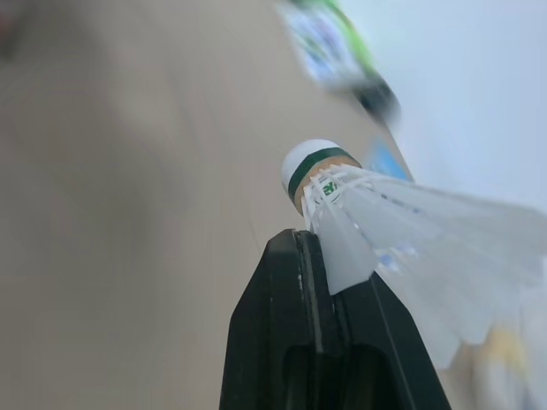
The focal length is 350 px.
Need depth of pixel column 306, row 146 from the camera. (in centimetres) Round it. 12 centimetres.
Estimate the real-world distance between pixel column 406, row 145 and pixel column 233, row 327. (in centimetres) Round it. 61 centimetres.
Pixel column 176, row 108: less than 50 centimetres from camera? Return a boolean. True
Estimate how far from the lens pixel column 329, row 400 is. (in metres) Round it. 0.06 metres.
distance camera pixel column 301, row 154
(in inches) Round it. 5 inches.
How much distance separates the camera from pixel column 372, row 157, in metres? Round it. 0.54 metres.
